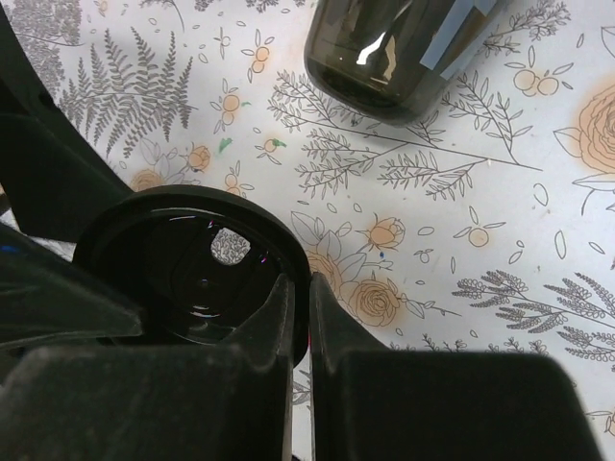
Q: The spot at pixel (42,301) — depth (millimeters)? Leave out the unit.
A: 132
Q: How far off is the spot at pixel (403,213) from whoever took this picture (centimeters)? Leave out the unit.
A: 20.3
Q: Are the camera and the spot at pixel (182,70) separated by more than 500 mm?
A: No
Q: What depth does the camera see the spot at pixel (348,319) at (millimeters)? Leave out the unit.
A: 98
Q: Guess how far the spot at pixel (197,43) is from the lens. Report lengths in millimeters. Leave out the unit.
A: 259
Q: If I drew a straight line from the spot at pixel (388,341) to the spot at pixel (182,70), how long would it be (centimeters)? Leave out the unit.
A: 22.8
